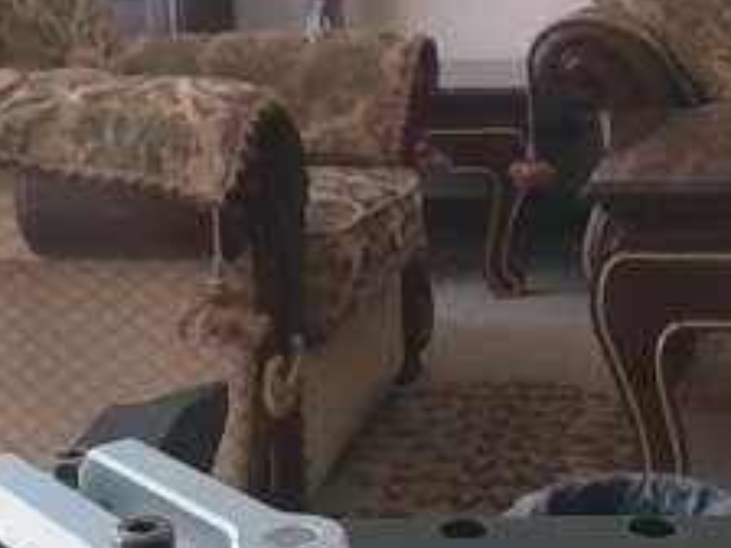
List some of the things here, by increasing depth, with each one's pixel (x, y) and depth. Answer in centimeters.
patterned cushion: [363, 223], 190.4 cm
patterned cushion: [350, 96], 237.4 cm
wooden side table: [478, 122], 300.7 cm

